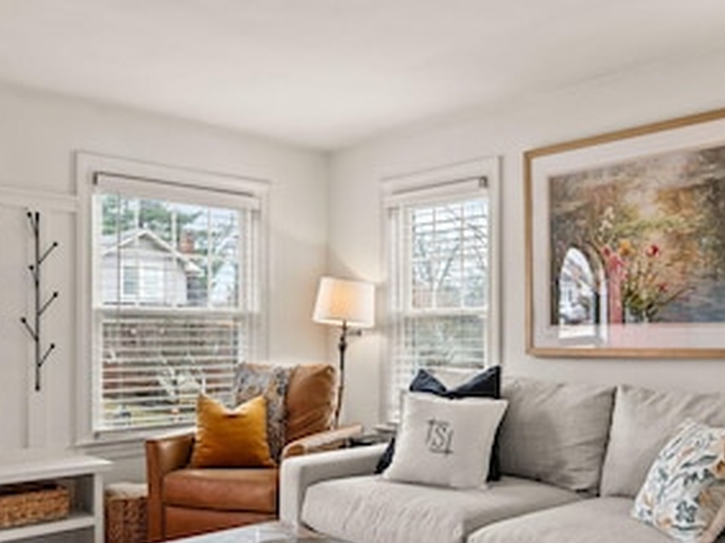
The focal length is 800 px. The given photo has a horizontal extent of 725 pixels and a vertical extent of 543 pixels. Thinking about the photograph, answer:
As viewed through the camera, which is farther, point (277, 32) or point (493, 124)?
point (493, 124)

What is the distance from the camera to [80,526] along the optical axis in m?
4.03

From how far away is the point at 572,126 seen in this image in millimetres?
3958

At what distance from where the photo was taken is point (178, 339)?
15.9ft

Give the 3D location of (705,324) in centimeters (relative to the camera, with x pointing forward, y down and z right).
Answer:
(330, 22, 147)

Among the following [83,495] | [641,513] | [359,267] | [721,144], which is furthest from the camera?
[359,267]

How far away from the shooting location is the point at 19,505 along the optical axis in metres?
3.89

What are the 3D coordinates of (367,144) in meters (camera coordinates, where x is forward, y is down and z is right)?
(5.22, -0.80, 0.05)

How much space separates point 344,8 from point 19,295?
227cm

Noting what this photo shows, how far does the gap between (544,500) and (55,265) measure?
2812 millimetres

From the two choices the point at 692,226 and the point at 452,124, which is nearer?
the point at 692,226

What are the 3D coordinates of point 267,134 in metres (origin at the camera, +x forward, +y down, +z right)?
(5.13, -0.83, -0.56)

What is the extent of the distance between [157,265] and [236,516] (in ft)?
5.45

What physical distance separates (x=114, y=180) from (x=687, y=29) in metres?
3.04

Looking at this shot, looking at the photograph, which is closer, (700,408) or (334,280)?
(700,408)

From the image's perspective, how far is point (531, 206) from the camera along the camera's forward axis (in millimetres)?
4095

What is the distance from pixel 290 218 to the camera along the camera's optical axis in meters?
5.32

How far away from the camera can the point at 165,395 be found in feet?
15.6

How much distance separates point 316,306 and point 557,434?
214 centimetres

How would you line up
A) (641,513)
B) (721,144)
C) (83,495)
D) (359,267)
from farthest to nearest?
(359,267) > (83,495) > (721,144) > (641,513)

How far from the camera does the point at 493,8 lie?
10.3ft

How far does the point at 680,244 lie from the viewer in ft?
11.3

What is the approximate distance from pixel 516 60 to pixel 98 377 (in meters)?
2.75
